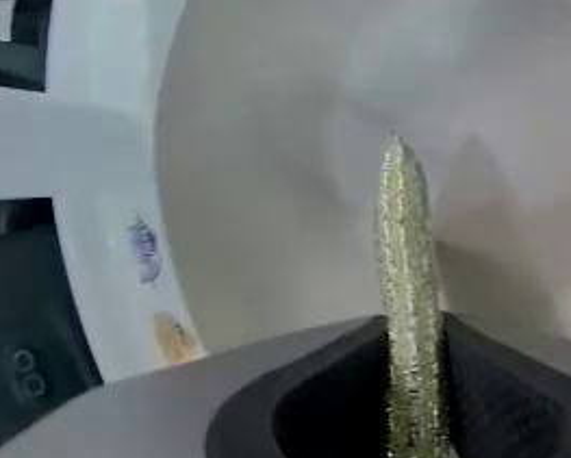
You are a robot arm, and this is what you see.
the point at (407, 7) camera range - 5.8in
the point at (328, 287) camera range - 7.7in
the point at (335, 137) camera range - 7.7in
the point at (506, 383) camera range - 2.5in
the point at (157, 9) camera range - 7.6in
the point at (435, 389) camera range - 3.5in
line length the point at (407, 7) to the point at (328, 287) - 6.7in
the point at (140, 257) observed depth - 8.7in
